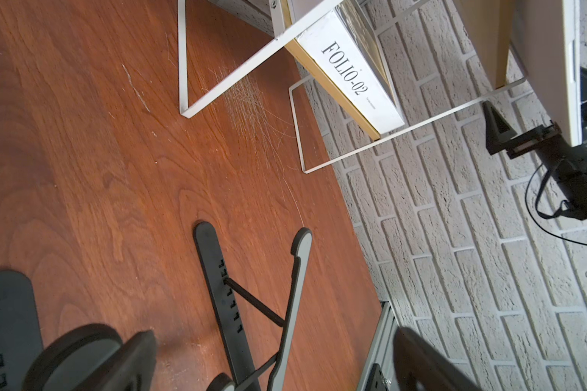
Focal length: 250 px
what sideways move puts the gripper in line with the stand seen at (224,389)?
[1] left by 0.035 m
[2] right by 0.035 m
1
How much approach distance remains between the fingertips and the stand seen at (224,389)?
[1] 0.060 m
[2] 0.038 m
2
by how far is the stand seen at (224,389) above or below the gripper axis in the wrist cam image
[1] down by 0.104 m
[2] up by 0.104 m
1
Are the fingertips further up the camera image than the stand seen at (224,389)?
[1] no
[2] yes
2
